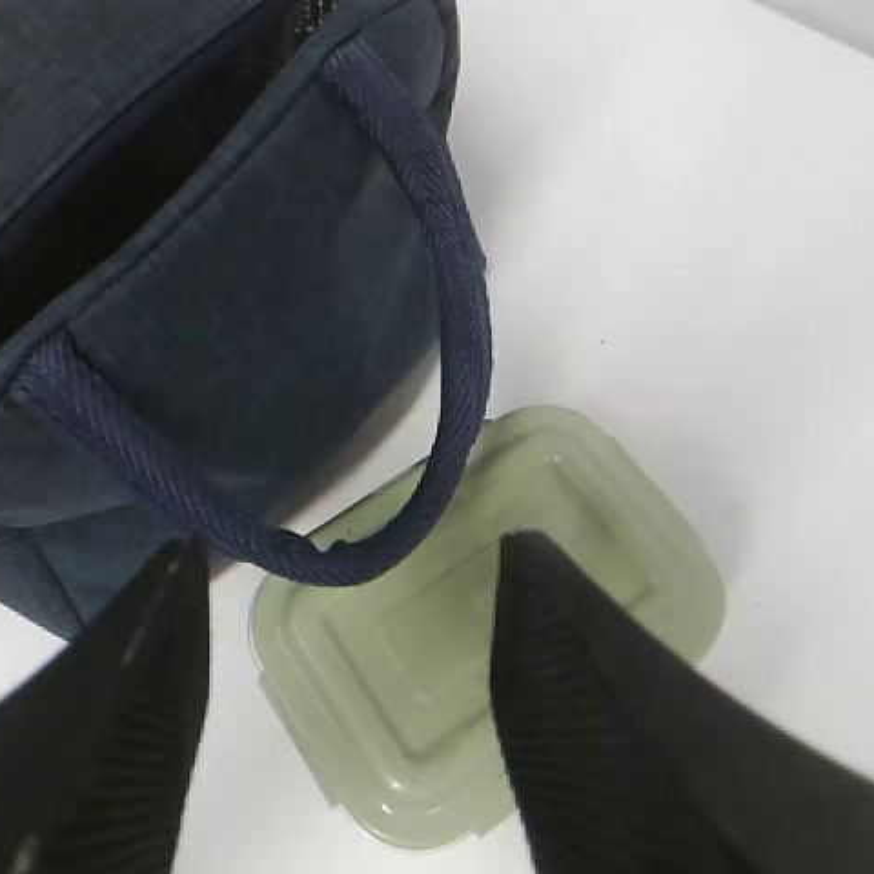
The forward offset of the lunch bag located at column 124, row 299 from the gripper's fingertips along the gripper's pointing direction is 0.116 m.
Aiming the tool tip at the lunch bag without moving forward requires 0.054 m left and 0.005 m up.
